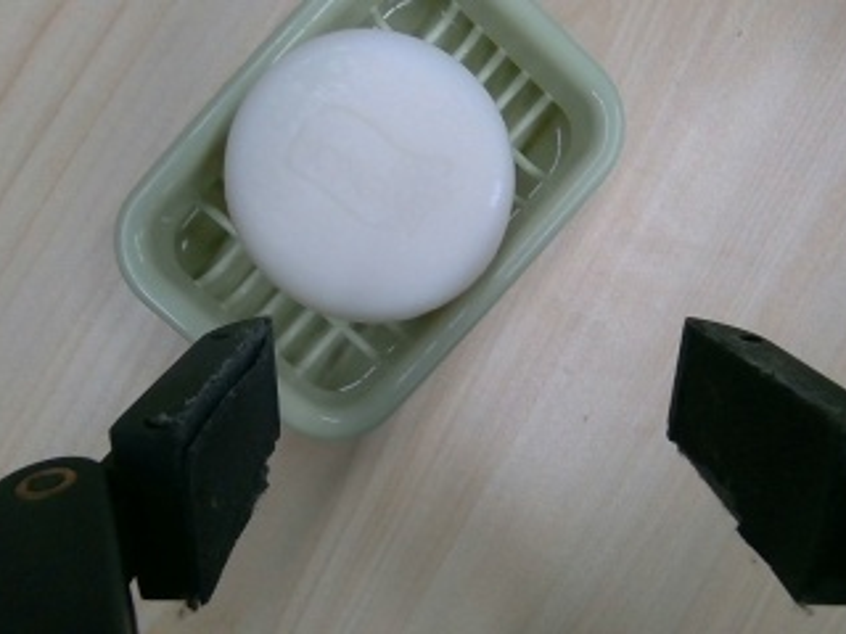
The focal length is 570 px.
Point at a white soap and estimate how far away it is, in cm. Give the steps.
Pixel: (368, 170)
Opposite edges: (268, 73), (475, 281)
Apparent span = sqrt((475 - 268)**2 + (281 - 73)**2) = 293 px
True span ~ 6.4 cm
Depth = focal length * true span / apparent span = 570 * 6.4 / 293 = 12.5 cm
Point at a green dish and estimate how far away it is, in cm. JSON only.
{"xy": [575, 146], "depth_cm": 15.5}
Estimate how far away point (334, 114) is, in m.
0.12
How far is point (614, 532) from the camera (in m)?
0.19
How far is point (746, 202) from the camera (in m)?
0.18
